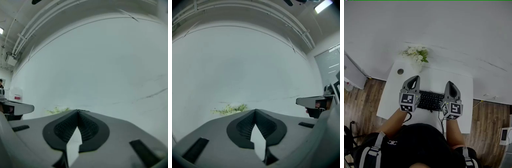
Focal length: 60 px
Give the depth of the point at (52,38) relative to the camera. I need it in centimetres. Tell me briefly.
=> Depth: 87.9 centimetres.
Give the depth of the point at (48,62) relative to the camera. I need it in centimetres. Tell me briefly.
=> Depth: 70.3 centimetres.
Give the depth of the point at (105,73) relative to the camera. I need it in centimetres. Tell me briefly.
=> Depth: 42.6 centimetres.
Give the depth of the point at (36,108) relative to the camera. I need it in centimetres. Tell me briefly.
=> Depth: 58.8 centimetres.
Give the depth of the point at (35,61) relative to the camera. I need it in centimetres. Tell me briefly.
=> Depth: 89.3 centimetres.
